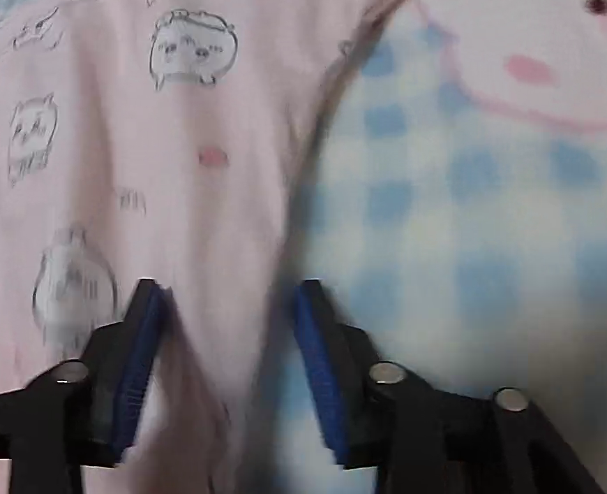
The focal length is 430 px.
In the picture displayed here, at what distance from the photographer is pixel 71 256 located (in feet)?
0.44

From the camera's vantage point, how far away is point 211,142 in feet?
0.43

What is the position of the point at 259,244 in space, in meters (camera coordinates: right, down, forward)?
(-0.012, -0.001, 0.117)

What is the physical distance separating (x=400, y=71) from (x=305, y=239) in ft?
0.21

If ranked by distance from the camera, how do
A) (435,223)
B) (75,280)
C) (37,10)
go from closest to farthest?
1. (435,223)
2. (75,280)
3. (37,10)

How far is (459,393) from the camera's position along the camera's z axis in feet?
0.28

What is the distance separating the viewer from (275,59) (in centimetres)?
13.7

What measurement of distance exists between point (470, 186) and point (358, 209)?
0.03 meters

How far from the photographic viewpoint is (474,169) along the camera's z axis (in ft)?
0.34

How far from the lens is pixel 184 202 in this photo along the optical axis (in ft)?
0.42

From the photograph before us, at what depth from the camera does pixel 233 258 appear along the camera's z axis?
11.6 cm

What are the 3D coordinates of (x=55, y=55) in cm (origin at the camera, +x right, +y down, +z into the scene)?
(-12.0, -9.2, 16.9)

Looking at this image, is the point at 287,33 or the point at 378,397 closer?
the point at 378,397

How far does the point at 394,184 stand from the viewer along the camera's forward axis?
0.12 meters

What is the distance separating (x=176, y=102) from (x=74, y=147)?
0.05m

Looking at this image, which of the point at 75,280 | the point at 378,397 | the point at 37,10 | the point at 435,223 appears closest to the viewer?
the point at 378,397

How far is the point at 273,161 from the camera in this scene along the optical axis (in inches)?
4.92

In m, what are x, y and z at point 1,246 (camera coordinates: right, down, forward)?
(-0.124, 0.004, 0.146)

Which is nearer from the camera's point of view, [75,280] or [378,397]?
[378,397]

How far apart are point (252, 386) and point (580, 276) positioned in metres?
0.08

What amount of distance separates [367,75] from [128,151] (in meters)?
0.09

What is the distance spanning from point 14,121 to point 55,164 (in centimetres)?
5.2

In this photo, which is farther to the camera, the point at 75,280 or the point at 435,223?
the point at 75,280
